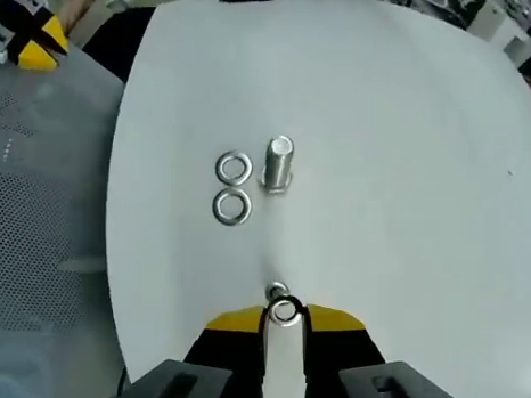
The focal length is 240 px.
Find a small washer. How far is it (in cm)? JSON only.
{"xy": [231, 155], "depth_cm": 23.5}
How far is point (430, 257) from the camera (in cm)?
21.8
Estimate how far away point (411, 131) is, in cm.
26.7
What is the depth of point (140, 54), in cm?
28.7
